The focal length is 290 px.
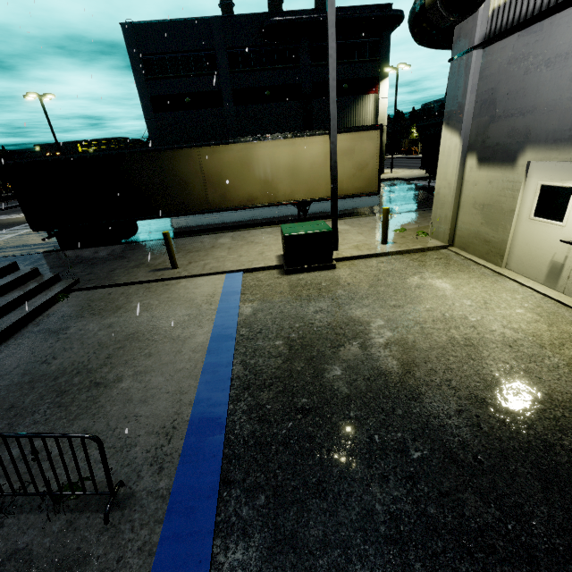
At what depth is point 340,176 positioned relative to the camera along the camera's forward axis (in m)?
12.6

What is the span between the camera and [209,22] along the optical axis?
26.2m

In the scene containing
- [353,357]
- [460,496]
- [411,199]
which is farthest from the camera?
[411,199]

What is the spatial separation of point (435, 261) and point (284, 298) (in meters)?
4.60

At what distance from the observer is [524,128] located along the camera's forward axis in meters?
6.15

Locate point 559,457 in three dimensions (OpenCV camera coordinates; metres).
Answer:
(2.88, 1.80, 3.01)

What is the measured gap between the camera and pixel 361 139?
475 inches

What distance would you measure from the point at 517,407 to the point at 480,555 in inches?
76.3

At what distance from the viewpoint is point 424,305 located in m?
6.03

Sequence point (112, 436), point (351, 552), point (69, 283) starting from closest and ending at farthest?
point (351, 552)
point (112, 436)
point (69, 283)

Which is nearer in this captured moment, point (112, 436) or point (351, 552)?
point (351, 552)

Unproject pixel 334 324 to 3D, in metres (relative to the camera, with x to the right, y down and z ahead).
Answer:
(0.96, 0.77, 5.66)

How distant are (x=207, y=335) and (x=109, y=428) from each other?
7.22 ft

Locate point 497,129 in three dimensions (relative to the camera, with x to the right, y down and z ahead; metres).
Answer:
(5.05, -3.74, 6.83)

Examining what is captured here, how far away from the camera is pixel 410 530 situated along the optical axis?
8.38 ft

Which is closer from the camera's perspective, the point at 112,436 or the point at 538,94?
the point at 112,436

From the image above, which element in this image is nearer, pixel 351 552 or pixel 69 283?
pixel 351 552

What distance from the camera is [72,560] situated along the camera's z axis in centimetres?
250

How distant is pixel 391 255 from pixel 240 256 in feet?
15.9

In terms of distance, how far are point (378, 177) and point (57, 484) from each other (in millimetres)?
13622

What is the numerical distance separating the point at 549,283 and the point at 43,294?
1233 cm

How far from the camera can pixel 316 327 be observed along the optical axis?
5629 millimetres

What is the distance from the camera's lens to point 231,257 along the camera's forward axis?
9656mm
